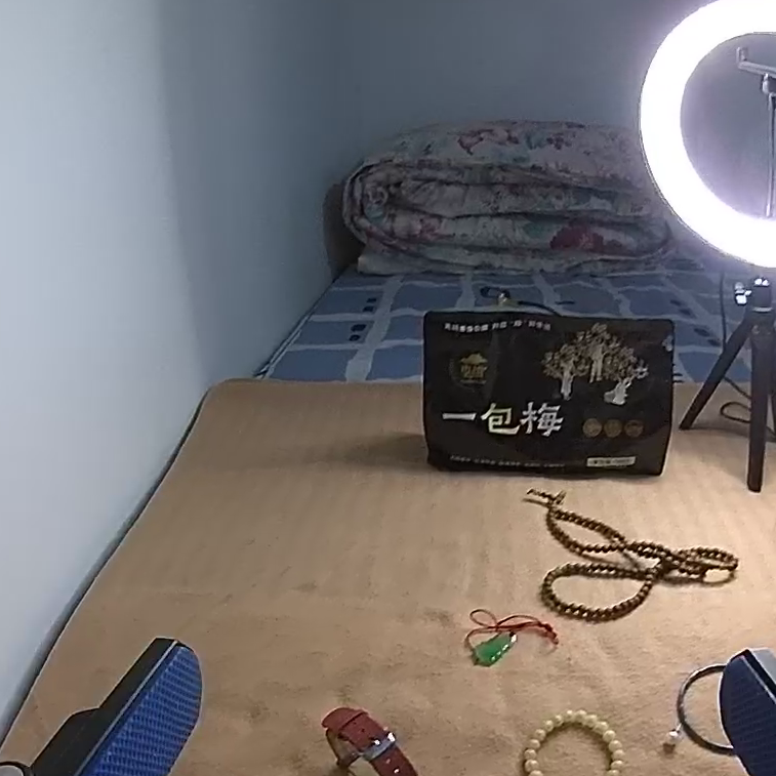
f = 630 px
From this view, does the black bag seen at column 517, row 389 appear narrower than 30cm?
1) Yes 2) No
Answer: 1) Yes
Pretend the robot grabs the red-strap watch and brings it to the black bag seen at column 517, row 389. Does the gripper carry it left or right in the frame?
1) left 2) right
Answer: 2) right
With the camera as the reference point, is the red-strap watch farther or closer than the black bag seen at column 517, row 389?
1) farther 2) closer
Answer: 2) closer
Does the black bag seen at column 517, row 389 need to move down or up in the image so that it reaches the red-strap watch?
1) down 2) up
Answer: 1) down
